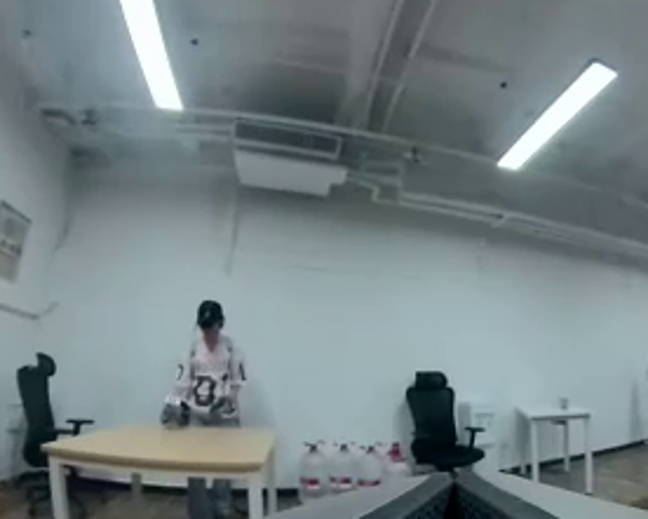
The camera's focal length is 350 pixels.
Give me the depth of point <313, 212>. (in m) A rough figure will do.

The camera is 3.8 metres from point <313, 212>.

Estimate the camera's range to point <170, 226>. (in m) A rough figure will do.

3.7 metres from the camera.

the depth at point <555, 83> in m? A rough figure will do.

Roughly 2.7 metres from the viewpoint.

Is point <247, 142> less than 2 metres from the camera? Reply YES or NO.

NO

